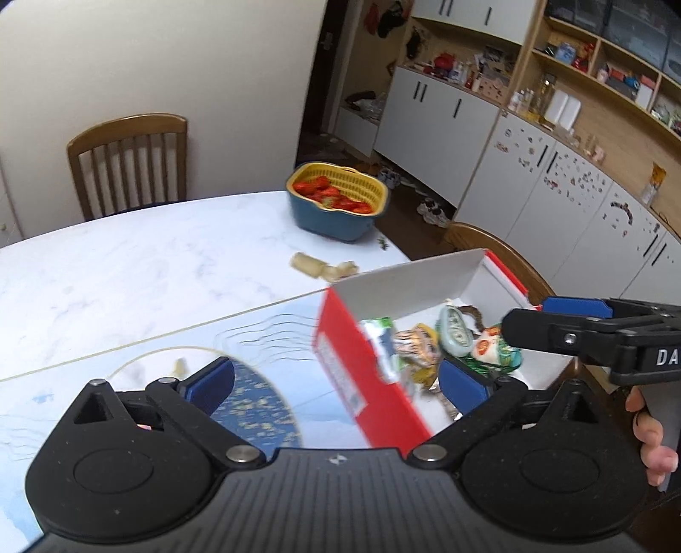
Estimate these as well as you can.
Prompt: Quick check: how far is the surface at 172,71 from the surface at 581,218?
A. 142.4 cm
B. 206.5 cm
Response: B. 206.5 cm

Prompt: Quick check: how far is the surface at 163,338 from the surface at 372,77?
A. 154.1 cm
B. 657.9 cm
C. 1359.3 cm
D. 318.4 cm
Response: D. 318.4 cm

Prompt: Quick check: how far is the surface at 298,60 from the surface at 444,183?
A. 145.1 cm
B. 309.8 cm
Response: A. 145.1 cm

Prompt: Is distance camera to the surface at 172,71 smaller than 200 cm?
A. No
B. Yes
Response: B. Yes

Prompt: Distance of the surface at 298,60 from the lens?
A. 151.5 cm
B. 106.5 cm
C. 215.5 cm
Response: B. 106.5 cm

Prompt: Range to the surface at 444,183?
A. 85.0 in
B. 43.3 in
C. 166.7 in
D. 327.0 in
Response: A. 85.0 in

